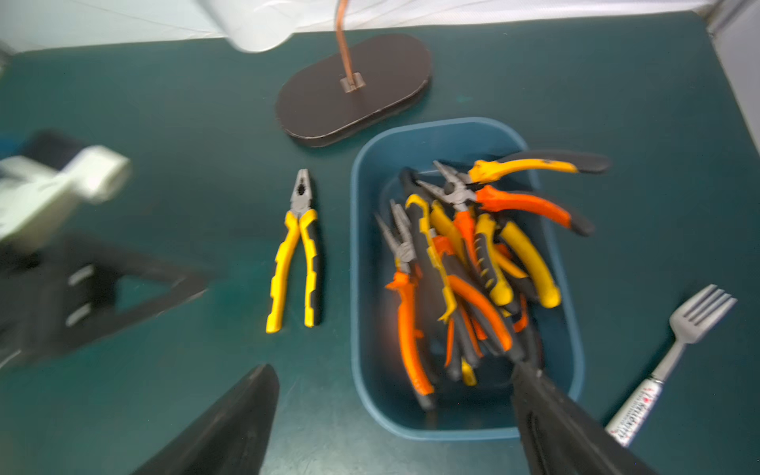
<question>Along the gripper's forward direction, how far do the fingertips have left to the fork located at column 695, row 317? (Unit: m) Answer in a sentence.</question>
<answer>The fingertips would draw even with the fork located at column 695, row 317 after a forward move of 0.126 m.</answer>
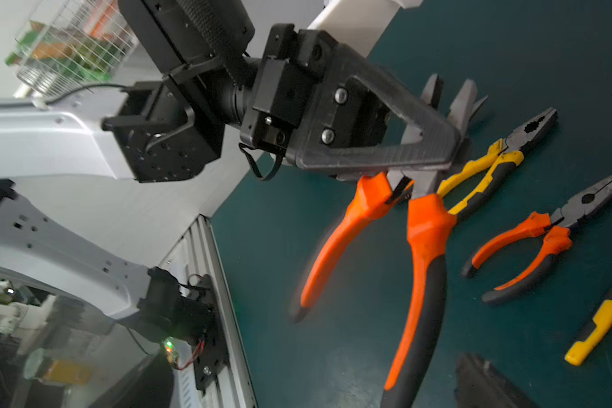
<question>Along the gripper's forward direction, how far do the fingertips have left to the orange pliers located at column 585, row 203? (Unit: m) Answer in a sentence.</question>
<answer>The fingertips would draw even with the orange pliers located at column 585, row 203 after a forward move of 0.186 m.</answer>
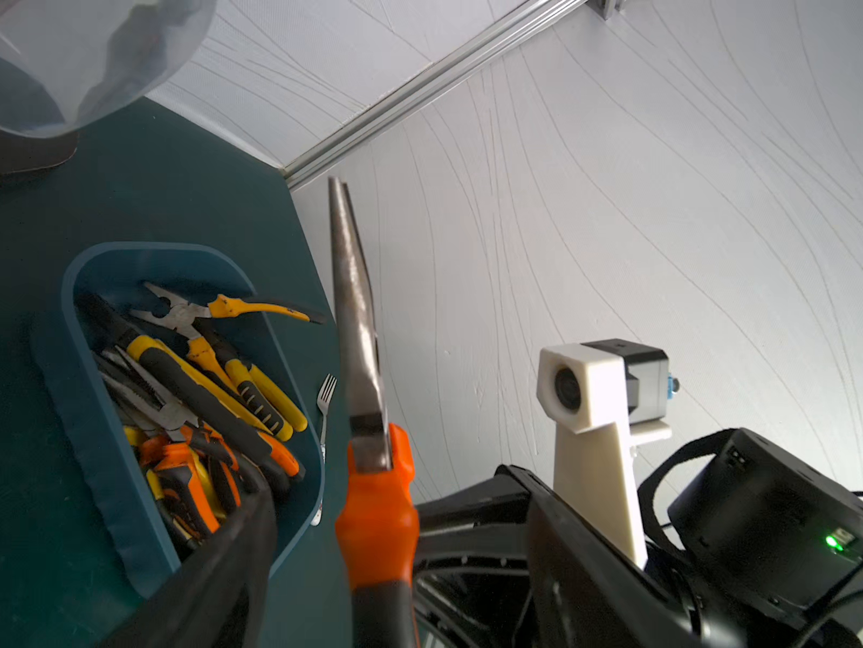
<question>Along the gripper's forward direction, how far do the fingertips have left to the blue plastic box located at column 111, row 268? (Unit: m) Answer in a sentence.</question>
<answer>The fingertips would draw even with the blue plastic box located at column 111, row 268 after a forward move of 0.182 m.</answer>
